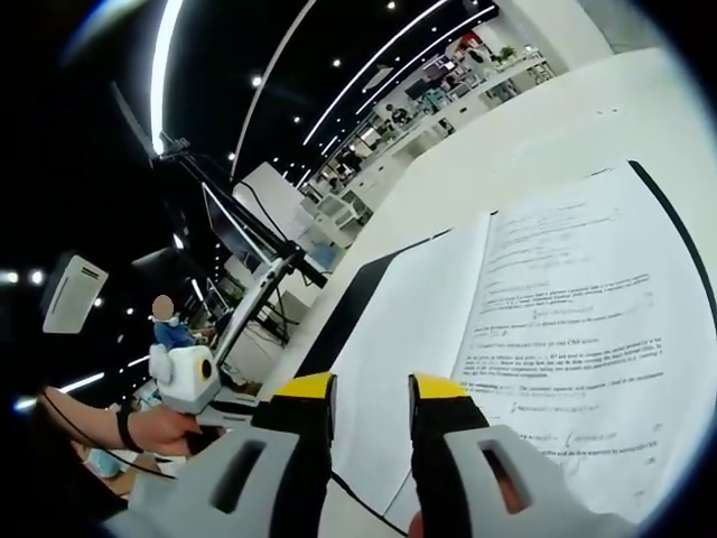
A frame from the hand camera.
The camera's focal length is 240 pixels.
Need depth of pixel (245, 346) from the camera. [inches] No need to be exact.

About 57 in.

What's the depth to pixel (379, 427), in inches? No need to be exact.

About 6 in.

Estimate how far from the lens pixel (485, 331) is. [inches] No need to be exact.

About 6 in.

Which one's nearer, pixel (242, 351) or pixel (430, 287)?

Pixel (430, 287).

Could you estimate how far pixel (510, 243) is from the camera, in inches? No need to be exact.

About 7 in.

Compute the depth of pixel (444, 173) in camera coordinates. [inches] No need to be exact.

About 20 in.

